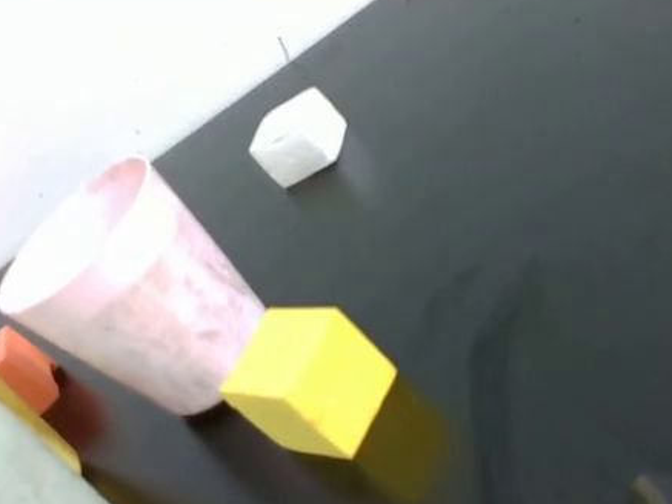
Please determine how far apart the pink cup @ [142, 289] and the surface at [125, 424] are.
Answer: Approx. 10.3 centimetres
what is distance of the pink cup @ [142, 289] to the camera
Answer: Approx. 33.2 centimetres
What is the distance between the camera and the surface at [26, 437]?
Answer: Approx. 30.6 centimetres
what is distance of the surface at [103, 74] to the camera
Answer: Approx. 61.4 centimetres
